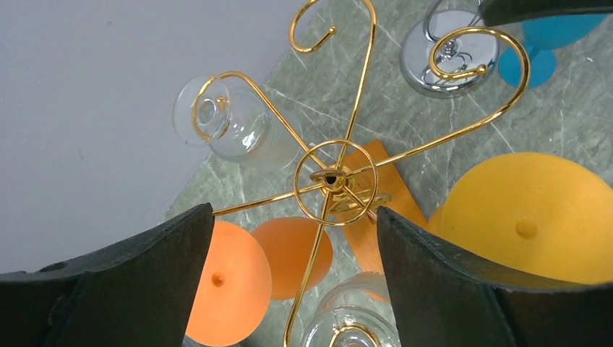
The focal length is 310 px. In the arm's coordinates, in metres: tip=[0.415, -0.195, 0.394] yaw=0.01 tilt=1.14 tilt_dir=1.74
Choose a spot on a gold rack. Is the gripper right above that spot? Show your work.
Gold rack: pixel (330, 178)
Where the gripper would land: (377, 238)
Offset right in the image ≈ 0.006 m (measured in the arm's xy plane; from this camera angle, the point appears left of the landing spot)
Offset up in the image ≈ 0.027 m
Image right, in the arm's axes = (cos(yaw), sin(yaw)) = (cos(0.01), sin(0.01)) = (1.000, 0.010)
Image up, in the arm's axes = (-sin(yaw), cos(yaw)) = (-0.010, 1.000)
Move = offset right × image right + offset up × image up = 0.006 × (1.000, 0.010) + 0.027 × (-0.010, 1.000) = (0.006, 0.027) m
Target = tip + move = (0.415, -0.195) + (0.006, 0.027) = (0.421, -0.168) m
Length of the move = √(0.006² + 0.027²) = 0.028 m
Lined up (within 0.02 m)? 0.028 ≥ 0.02, so no
